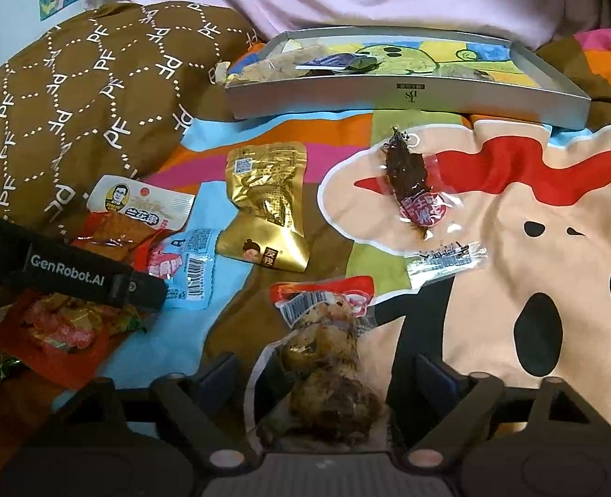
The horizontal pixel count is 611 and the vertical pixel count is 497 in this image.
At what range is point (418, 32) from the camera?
0.41 metres

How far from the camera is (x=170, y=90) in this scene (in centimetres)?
32.0

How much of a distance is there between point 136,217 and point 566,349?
277 millimetres

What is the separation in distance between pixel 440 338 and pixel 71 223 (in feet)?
0.92

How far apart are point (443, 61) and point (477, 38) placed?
103 mm

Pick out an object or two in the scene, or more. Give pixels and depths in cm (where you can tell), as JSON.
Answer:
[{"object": "blue packet", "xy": [191, 267], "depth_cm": 20.9}, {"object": "orange-red snack bag", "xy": [59, 331]}, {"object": "grey tray", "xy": [406, 94], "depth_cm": 26.3}, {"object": "dark dried-meat pack", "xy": [410, 185], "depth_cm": 22.5}, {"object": "gold pouch", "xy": [267, 203], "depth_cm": 23.4}]

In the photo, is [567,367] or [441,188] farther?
[441,188]

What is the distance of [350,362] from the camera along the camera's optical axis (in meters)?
0.12

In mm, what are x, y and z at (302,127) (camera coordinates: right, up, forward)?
(-4, 105, 283)

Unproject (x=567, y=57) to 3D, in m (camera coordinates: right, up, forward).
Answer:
(0.304, 0.241, 0.264)

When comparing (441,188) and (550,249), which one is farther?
(441,188)

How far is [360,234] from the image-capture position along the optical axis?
223 millimetres

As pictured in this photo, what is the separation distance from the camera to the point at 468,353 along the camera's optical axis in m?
0.14

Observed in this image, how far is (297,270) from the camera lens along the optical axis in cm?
21.3

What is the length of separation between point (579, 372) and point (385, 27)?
49.7 cm

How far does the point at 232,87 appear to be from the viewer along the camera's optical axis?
285mm

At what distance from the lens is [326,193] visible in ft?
0.80

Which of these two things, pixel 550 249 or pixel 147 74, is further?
pixel 147 74
